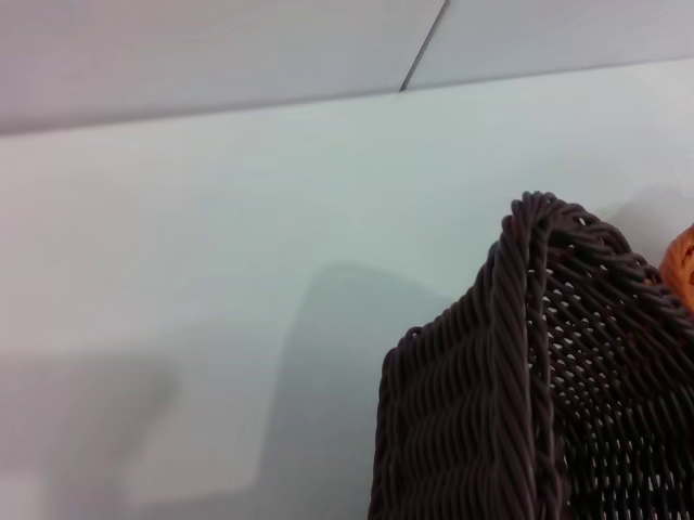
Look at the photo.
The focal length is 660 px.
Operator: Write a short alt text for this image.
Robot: Dark woven basket on a white surface
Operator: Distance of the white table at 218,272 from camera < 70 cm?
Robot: Yes
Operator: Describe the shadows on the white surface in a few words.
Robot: Soft-edged and grey
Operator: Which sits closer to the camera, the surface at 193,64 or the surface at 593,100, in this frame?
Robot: The surface at 193,64
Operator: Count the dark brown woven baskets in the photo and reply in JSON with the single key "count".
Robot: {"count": 1}
